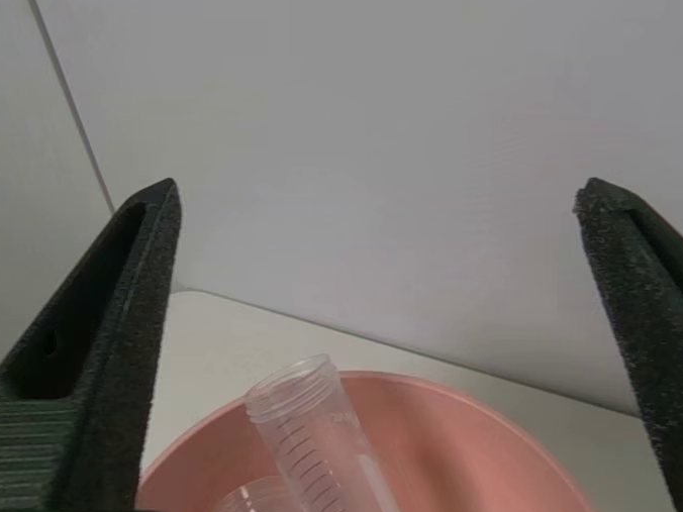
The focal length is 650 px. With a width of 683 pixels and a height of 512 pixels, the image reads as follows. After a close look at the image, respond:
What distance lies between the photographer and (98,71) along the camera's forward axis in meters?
0.27

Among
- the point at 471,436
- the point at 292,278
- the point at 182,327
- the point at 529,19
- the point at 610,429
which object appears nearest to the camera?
the point at 529,19

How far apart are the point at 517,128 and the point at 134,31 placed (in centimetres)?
14.9

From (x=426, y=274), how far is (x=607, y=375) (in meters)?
0.09

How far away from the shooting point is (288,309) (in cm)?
34.6

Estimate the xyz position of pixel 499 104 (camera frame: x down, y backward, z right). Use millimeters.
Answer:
(-51, -216, 53)

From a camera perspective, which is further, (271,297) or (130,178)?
(271,297)

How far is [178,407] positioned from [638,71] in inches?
9.77

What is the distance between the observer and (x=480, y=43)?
20.3cm

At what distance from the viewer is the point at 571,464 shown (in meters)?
0.28

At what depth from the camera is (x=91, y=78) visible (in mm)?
272

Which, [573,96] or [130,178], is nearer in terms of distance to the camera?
[573,96]

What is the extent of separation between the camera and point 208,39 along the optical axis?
0.24 meters

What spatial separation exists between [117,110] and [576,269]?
203mm

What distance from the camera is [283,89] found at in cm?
24.2

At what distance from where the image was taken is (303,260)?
1.022 ft

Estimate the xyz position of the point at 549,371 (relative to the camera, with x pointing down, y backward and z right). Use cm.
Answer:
(5.3, -30.8, 9.6)

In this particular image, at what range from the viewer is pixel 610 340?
279mm

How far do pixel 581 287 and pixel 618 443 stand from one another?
0.08 meters

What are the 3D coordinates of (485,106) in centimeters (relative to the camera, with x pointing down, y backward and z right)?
(-5.1, -21.8, 4.8)

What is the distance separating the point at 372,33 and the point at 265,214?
110 mm

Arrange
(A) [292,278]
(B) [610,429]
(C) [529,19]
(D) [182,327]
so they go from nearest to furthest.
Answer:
(C) [529,19] → (B) [610,429] → (A) [292,278] → (D) [182,327]
